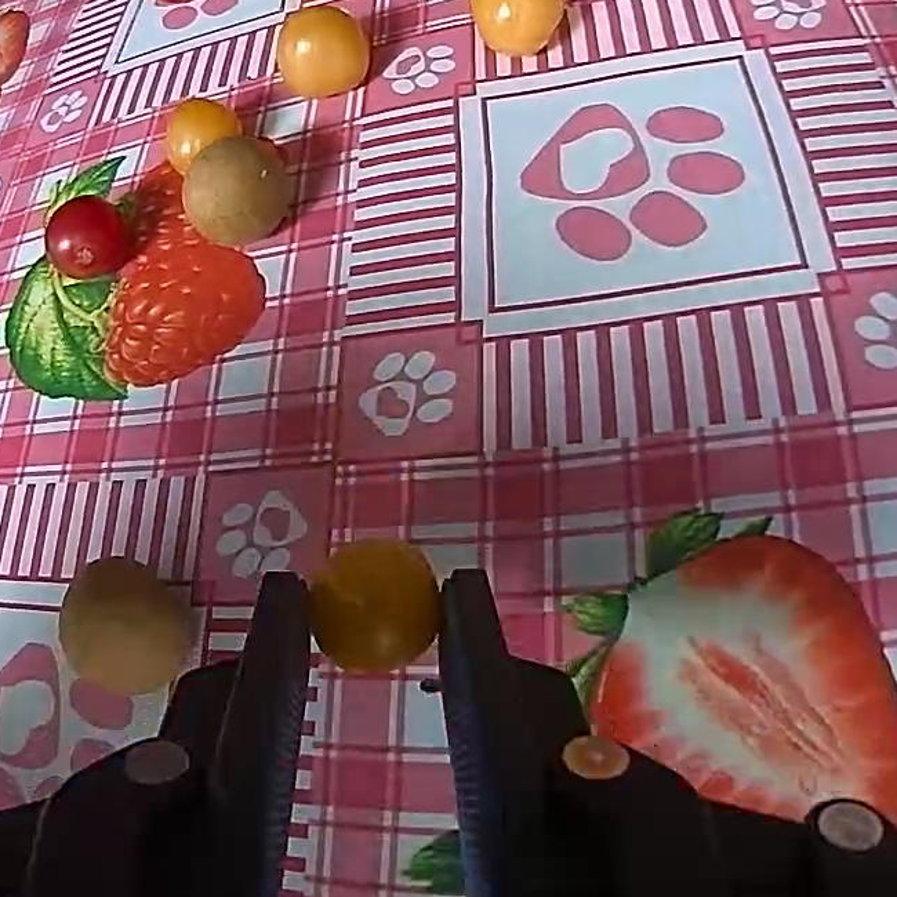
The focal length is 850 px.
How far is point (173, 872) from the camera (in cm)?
6.9
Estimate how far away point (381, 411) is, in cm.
16.9
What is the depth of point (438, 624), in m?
0.120
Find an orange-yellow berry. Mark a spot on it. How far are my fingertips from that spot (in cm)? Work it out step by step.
Where the fingertips would meet: at (374, 621), depth ≈ 12.9 cm
Orange-yellow berry: at (373, 605), depth ≈ 11.8 cm
Ahead = object depth - fingertip depth = 11.8 - 12.9 = -1.1 cm
Right of the fingertips ≈ 0.0 cm
Down from the fingertips ≈ -0.6 cm
Straight-line distance = √(ahead² + right² + down²) = √((-1.1)² + 0.0² + (-0.6)²) = 1.3 cm
